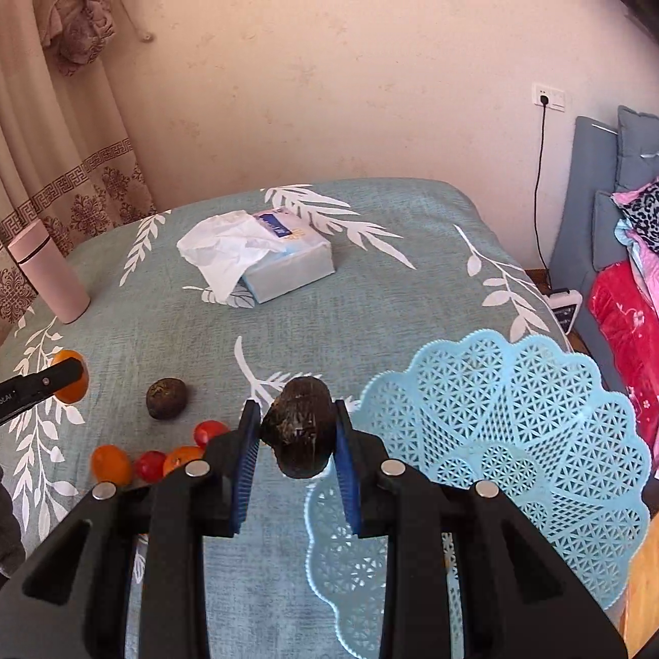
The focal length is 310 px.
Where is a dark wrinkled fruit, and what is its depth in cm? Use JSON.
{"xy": [299, 422], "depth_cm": 10.3}
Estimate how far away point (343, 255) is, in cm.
35.4
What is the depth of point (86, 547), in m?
0.043
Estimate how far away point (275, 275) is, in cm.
31.1
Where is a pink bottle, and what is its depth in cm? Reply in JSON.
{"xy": [32, 248], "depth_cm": 30.4}
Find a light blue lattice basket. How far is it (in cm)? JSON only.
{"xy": [524, 415], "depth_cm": 17.0}
